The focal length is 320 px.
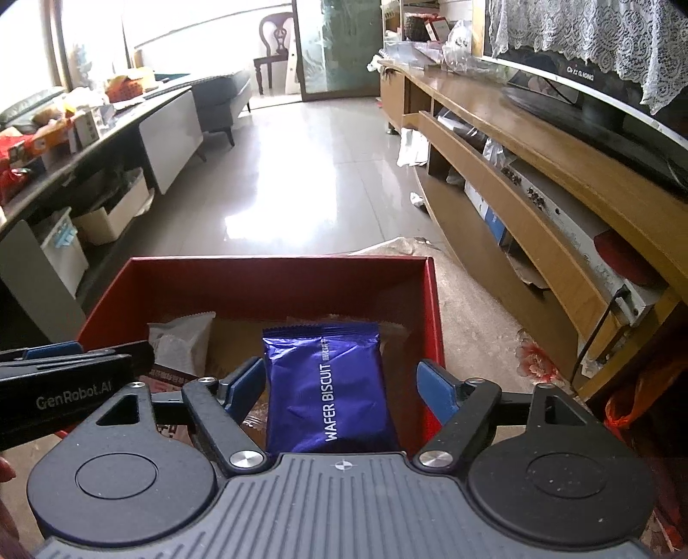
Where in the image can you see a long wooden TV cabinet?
(538, 172)

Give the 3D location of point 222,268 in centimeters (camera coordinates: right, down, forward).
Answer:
(-10.0, -1.8, 25.2)

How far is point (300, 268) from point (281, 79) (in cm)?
317.6

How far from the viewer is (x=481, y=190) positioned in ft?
1.523

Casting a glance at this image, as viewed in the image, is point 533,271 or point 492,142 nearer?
point 492,142

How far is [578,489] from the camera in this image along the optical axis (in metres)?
0.038

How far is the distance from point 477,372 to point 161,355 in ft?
0.833

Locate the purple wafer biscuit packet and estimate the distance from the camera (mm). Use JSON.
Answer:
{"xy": [329, 387], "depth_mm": 178}

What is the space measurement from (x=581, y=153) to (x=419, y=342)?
0.348 meters

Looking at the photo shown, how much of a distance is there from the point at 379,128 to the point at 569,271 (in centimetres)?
149.8

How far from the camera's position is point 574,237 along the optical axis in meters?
0.303

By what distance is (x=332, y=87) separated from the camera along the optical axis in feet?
7.123

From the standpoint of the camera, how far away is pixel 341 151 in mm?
1305

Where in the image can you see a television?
(602, 86)

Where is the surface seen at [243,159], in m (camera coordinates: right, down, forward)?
(-0.458, -0.595, 1.323)

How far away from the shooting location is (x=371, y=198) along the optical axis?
982 mm

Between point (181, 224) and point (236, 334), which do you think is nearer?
point (236, 334)

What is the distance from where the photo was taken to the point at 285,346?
20.2 cm

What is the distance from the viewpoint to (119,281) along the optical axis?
0.245m

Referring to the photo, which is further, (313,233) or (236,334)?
(313,233)
